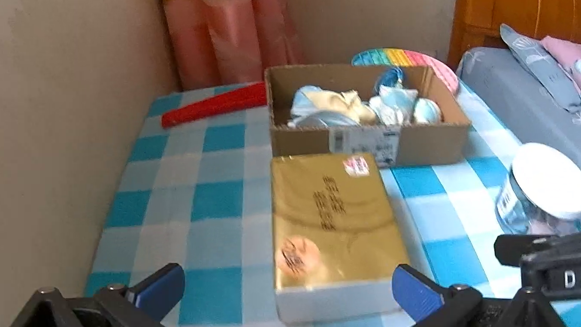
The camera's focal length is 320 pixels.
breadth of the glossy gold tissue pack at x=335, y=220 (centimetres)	9.3
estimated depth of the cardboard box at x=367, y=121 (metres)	0.323
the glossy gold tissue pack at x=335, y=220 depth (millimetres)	231
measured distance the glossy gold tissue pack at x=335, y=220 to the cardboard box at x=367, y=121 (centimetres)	14.1
